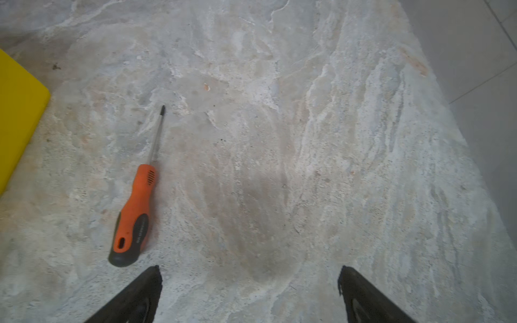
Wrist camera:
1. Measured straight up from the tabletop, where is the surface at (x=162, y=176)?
~0.0 cm
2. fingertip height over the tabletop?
~8.2 cm
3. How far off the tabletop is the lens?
~18.7 cm
